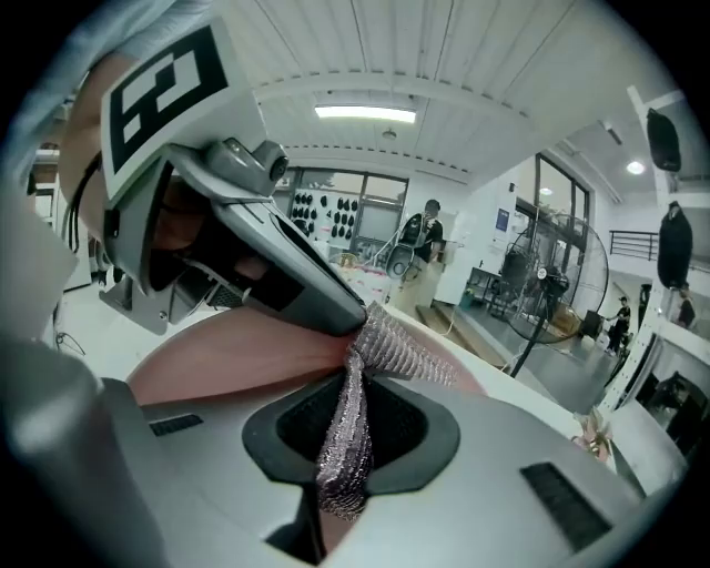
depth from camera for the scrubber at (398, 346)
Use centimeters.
12.0 centimeters
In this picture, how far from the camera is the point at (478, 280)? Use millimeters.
2981 millimeters
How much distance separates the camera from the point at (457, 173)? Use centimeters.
263.8 centimeters
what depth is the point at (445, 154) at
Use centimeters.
230.1 centimeters
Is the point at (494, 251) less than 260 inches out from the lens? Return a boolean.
True
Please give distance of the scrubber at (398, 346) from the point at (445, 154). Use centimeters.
358.4 centimeters
